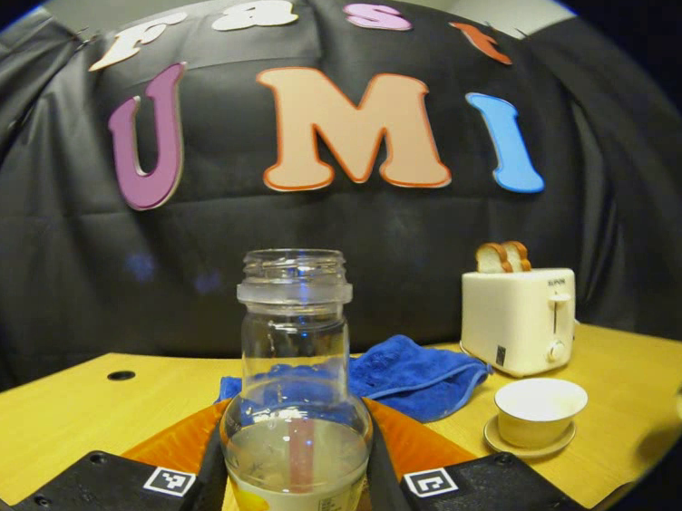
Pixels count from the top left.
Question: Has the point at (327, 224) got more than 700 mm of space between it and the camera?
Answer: No.

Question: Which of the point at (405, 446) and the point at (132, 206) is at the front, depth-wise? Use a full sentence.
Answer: Comparing the point at (405, 446) and the point at (132, 206), the smaller distance from the camera belongs to the point at (405, 446).

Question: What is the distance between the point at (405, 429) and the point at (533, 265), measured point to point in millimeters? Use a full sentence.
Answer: The actual distance between the point at (405, 429) and the point at (533, 265) is close to 569 mm.

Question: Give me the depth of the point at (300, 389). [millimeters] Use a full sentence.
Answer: Judging by eye, the point at (300, 389) is 89 mm from the camera.

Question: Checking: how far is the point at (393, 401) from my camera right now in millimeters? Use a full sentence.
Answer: The point at (393, 401) is at a depth of 273 mm.

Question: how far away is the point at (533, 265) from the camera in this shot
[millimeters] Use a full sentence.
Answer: The point at (533, 265) has a depth from the camera of 517 mm.

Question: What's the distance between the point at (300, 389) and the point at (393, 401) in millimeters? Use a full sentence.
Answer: Going straight from the point at (300, 389) to the point at (393, 401) covers 234 mm.

